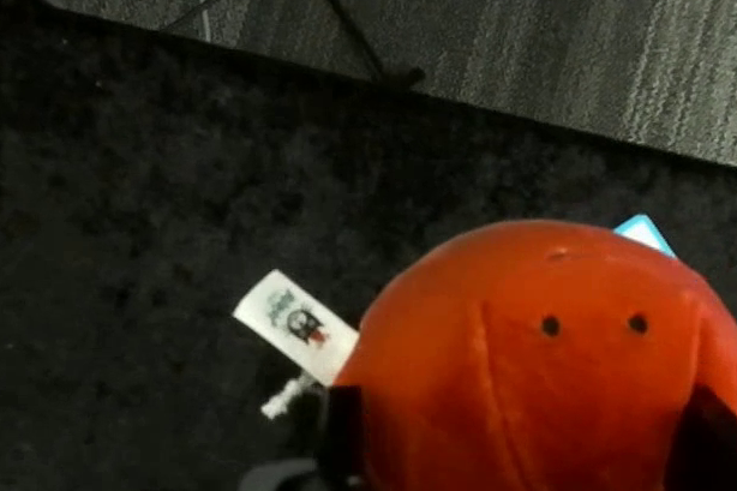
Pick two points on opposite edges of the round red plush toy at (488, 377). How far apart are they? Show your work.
Actual span ≈ 6.0 cm
Edge pixels: (368, 311), (665, 474)
Apparent span = √((665 − 368)² + (474 − 311)²) = 339 px
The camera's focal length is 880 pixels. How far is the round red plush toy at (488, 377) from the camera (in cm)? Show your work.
Depth = focal length × actual span / apparent span = 880 × 6.0 / 339 = 15.6 cm
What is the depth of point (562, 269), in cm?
15.3
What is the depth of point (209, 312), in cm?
21.7
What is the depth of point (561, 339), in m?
0.148
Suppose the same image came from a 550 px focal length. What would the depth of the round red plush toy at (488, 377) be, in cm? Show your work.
Depth = focal length × actual span / apparent span = 550 × 6.0 / 339 = 9.7 cm
